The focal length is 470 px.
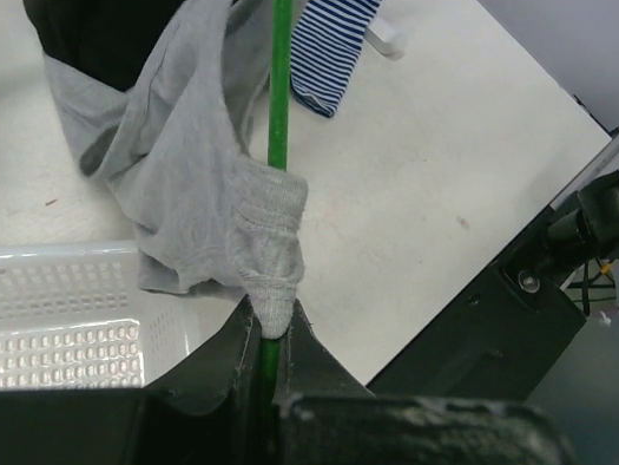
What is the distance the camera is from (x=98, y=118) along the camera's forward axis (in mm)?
453

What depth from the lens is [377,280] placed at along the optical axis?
1.731ft

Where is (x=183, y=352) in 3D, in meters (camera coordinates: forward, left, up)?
(0.341, 0.095, -0.090)

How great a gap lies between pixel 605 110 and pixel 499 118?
231mm

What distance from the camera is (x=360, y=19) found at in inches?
25.23

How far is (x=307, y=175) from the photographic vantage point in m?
0.554

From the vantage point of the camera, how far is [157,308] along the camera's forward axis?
15.30 inches

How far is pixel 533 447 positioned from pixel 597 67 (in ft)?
2.901

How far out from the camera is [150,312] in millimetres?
404

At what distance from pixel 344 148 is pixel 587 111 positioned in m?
0.462

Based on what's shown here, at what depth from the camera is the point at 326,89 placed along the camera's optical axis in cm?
60.2

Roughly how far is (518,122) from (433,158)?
17.1 cm

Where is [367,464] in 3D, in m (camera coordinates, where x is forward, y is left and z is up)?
(0.031, -0.004, -0.016)

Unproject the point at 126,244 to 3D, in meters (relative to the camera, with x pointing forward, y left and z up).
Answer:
(0.358, 0.144, -0.010)

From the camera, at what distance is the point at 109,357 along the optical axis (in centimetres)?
41.3

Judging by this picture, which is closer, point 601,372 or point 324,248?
point 324,248

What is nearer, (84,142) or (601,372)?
(84,142)

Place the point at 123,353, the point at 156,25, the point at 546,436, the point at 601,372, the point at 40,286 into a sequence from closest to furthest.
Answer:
the point at 546,436 < the point at 40,286 < the point at 123,353 < the point at 156,25 < the point at 601,372

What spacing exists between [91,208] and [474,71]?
22.35 inches

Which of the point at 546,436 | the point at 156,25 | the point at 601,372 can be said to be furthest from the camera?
the point at 601,372

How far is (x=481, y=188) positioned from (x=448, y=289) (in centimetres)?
15.9

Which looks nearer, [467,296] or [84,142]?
[84,142]

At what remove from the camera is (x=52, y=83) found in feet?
1.562
